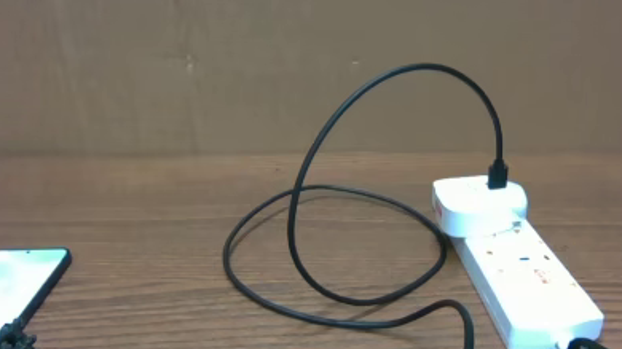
distance camera the surface at (18,53)
Report lengths in cm.
59.9 centimeters
distance camera the surface at (506,184)
Report lengths in cm.
43.1 centimeters
distance camera the surface at (503,5)
Report lengths in cm.
53.8 centimeters
distance camera the surface at (47,286)
Report lengths in cm.
40.4 centimeters
distance camera the surface at (18,23)
Report lengths in cm.
58.2 centimeters
